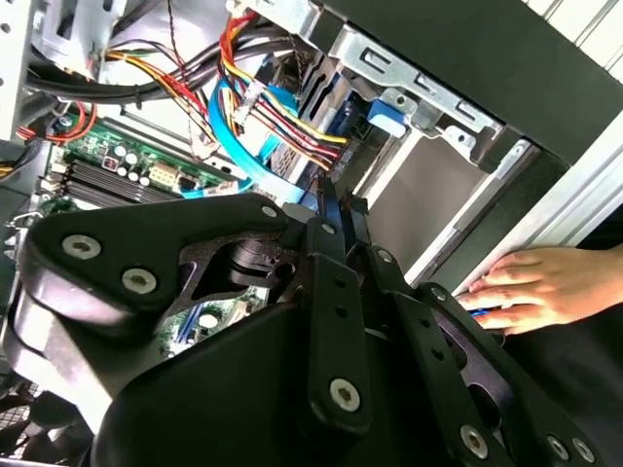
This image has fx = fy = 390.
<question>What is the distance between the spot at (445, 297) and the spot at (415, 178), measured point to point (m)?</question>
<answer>As the crow flies, the spot at (445, 297) to the spot at (415, 178) is 0.174 meters.</answer>
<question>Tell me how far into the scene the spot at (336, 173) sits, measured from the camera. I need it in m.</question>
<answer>The spot at (336, 173) appears at a camera distance of 0.187 meters.</answer>
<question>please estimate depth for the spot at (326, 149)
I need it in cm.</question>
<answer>The distance from the camera to the spot at (326, 149) is 17.5 centimeters.</answer>
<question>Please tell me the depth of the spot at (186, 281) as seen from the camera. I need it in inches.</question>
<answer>Looking through the camera, the spot at (186, 281) is about 3.7 inches away.</answer>
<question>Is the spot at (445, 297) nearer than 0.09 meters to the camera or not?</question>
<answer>nope</answer>
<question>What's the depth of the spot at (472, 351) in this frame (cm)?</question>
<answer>The range from the camera to the spot at (472, 351) is 10.4 centimeters.</answer>
